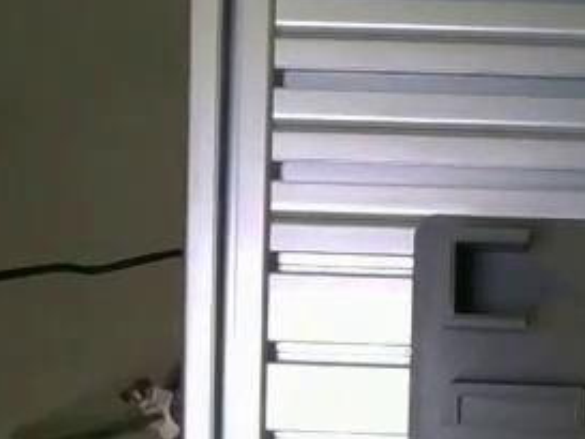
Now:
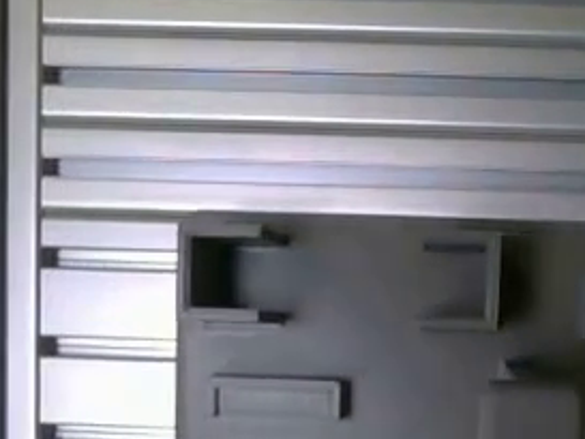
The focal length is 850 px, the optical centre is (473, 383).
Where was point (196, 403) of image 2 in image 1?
[433, 410]
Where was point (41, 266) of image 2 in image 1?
[268, 270]
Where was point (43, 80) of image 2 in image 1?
[274, 83]
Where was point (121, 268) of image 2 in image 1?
[350, 273]
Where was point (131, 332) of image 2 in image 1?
[360, 338]
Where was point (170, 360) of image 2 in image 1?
[402, 367]
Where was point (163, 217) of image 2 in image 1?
[397, 221]
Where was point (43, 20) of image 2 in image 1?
[276, 22]
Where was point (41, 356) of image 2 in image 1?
[267, 361]
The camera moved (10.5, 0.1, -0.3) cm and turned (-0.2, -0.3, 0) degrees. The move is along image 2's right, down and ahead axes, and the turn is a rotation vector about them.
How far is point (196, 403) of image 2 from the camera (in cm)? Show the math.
Match in image 1: (433, 410)
Lens distortion: small
Corrected for the turn = (433, 410) rotated by (0.2, 0.3, 0) degrees = (437, 407)
Parallax in x = 437 - 196 = 241 px
Pixels from centre = 437 - 473 = -36 px
Depth = (focal length · move right - pixels from centre · move ahead) / parallax = (850 · 10.5 - (-36) · (-0.3)) / 241 = (8925 - 10.8) / 241 = 8914.2 / 241 = 37.0 cm
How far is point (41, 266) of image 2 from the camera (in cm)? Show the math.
Match in image 1: (268, 270)
Lens distortion: small
Corrected for the turn = (268, 270) rotated by (0.2, 0.3, 0) degrees = (273, 267)
Parallax in x = 273 - 41 = 232 px
Pixels from centre = 273 - 473 = -200 px
Depth = (focal length · move right - pixels from centre · move ahead) / parallax = (850 · 10.5 - (-200) · (-0.3)) / 232 = (8925 - 60) / 232 = 8865 / 232 = 38.2 cm
